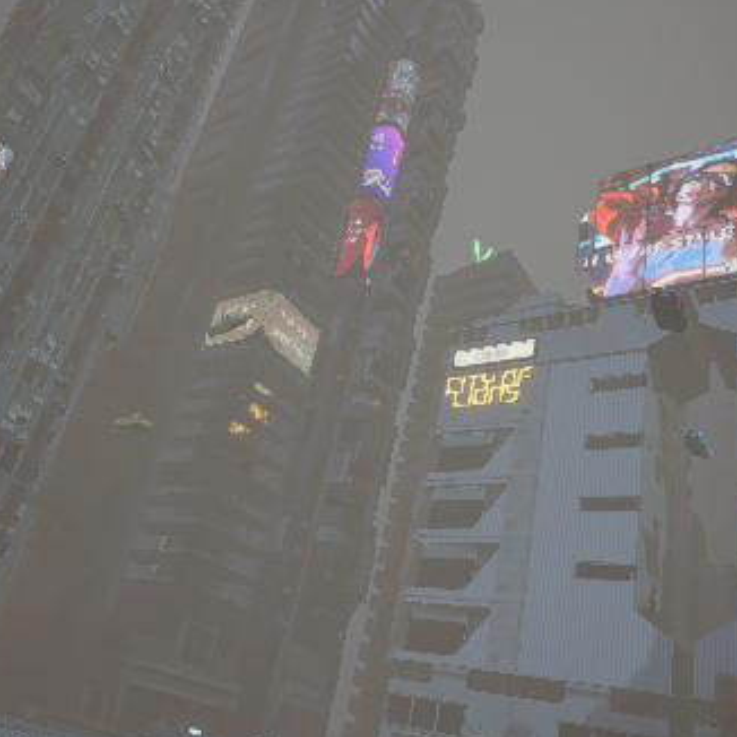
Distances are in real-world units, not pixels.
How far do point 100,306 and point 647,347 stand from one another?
4892 cm

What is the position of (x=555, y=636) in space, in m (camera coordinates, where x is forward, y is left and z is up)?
(58.74, -15.23, -22.30)

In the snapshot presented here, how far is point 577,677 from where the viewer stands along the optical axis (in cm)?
5610

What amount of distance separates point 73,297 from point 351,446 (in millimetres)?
32015

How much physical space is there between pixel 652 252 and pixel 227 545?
50.2 meters

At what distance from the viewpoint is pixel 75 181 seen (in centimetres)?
5924

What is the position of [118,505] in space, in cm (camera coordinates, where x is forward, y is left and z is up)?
(6785, 2421, -1344)

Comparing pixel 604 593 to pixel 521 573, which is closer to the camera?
pixel 604 593

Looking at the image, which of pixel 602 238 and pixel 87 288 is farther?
pixel 602 238

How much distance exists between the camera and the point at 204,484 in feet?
221

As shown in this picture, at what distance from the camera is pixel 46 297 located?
179ft

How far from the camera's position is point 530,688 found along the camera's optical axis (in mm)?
60384

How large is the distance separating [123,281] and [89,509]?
22.7 m

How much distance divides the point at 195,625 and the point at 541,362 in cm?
4184

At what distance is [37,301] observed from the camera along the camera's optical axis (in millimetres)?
54759

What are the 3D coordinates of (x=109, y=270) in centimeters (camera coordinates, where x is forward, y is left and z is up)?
(6066, 2189, 798)

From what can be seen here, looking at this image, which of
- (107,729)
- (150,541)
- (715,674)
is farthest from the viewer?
(150,541)

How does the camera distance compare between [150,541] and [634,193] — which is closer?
[150,541]

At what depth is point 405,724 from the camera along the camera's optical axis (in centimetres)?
6162

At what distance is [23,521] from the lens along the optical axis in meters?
51.1

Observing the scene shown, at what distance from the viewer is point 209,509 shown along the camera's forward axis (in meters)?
66.0

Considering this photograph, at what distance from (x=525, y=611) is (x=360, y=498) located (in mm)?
20616

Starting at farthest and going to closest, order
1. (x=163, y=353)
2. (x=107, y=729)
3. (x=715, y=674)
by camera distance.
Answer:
(x=163, y=353) > (x=107, y=729) > (x=715, y=674)
